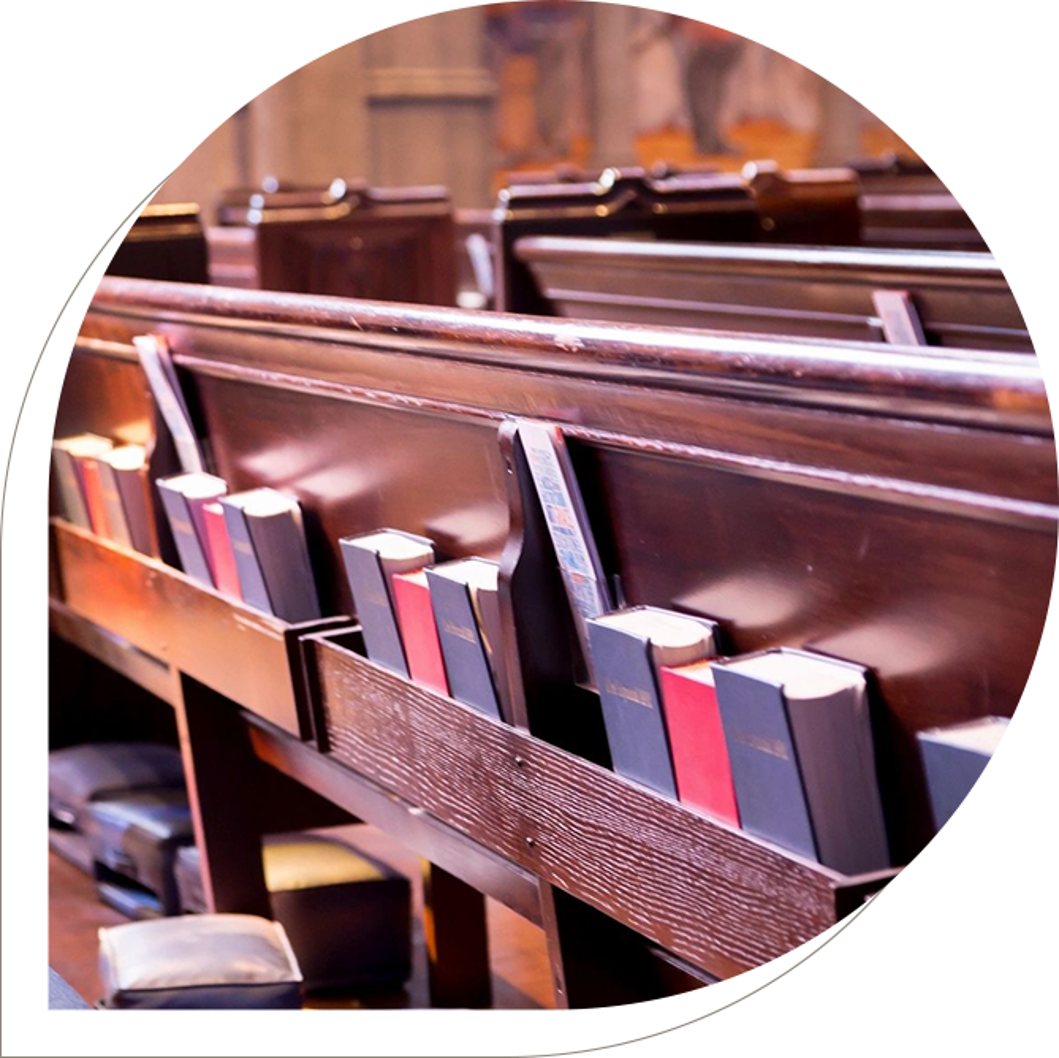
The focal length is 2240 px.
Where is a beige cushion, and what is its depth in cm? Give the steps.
Position in the image: (200, 966)
Edge pixels: (100, 965), (299, 970)
Span in the image = sqrt((299 - 100)**2 + (970 - 965)**2) = 199 px
Physical span ~ 25.5 cm
Distance from the camera = focal length * physical span / span in the image = 2240 * 25.5 / 199 = 287.0 cm
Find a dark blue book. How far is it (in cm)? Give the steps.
Position in the image: (804, 756)
Edge pixels: (762, 653), (854, 873)
Span in the image = sqrt((854 - 762)**2 + (873 - 653)**2) = 238 px
Physical span ~ 20.8 cm
Distance from the camera = focal length * physical span / span in the image = 2240 * 20.8 / 238 = 195.8 cm
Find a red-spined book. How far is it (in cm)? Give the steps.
Position in the image: (698, 740)
Edge pixels: (681, 666), (716, 818)
Span in the image = sqrt((716 - 681)**2 + (818 - 666)**2) = 156 px
Physical span ~ 14.4 cm
Distance from the camera = focal length * physical span / span in the image = 2240 * 14.4 / 156 = 206.8 cm
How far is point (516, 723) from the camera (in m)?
2.320
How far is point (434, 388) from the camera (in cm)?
251.6
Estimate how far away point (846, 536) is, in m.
1.948
